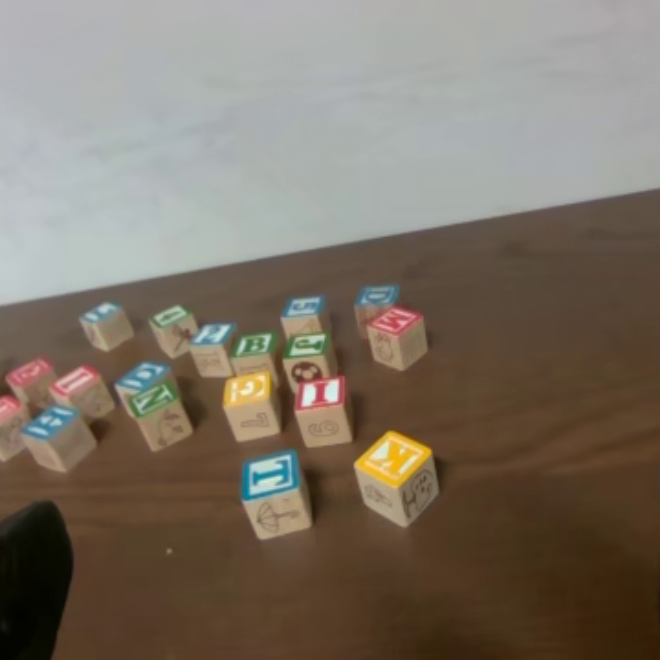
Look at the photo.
L/R of the pale block @ (398,338) w.r.t. gripper:
right
the yellow block @ (398,455) distance from fingertips:
8.3 inches
forward gap from fingertips along the approach axis to the pale block @ (398,338):
11.4 inches
